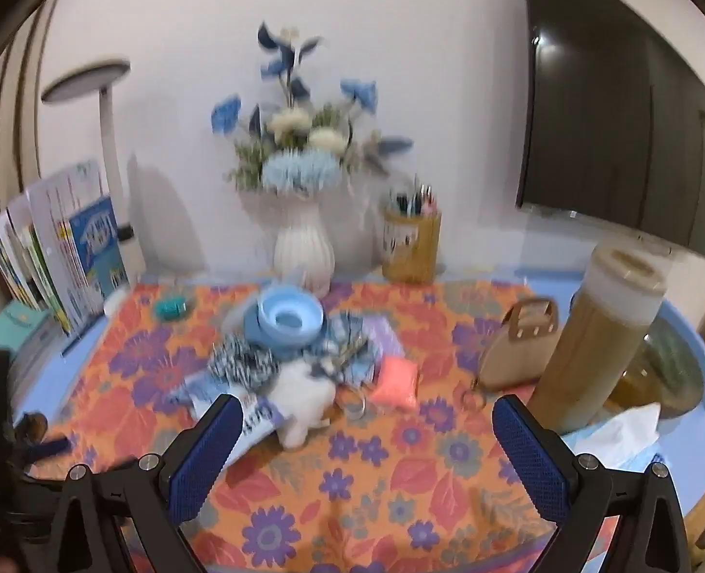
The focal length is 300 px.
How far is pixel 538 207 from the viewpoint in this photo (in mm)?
415

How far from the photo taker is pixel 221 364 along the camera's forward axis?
10.44 inches

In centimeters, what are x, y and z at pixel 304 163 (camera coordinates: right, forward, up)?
(-6.2, 35.8, 15.9)

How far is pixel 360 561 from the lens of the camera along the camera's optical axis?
15.1cm

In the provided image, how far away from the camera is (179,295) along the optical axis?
1.531 ft

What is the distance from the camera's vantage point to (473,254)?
57.1 cm

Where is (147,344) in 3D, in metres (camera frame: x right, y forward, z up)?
(-0.306, 0.362, -0.079)

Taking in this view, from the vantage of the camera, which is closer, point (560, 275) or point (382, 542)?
point (382, 542)

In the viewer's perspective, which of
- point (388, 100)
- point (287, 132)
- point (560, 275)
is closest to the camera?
point (287, 132)

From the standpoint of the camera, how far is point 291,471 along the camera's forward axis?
22.2 cm

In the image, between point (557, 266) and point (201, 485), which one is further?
point (557, 266)

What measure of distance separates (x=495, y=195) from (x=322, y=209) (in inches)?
12.87

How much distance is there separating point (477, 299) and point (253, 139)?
445 millimetres

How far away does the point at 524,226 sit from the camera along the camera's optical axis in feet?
1.766

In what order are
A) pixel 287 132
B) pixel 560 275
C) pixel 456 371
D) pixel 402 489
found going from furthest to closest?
pixel 560 275
pixel 287 132
pixel 456 371
pixel 402 489

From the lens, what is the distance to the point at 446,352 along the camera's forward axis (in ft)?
1.167

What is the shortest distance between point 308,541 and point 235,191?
1.723 ft

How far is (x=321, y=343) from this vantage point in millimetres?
309

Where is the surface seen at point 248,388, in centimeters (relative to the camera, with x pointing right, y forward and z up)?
(-9.5, 24.9, -9.1)

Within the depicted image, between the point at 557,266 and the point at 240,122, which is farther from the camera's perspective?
the point at 557,266

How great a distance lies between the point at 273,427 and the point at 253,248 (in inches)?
15.61

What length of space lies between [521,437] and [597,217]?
564 millimetres

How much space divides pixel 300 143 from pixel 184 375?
34.4 cm
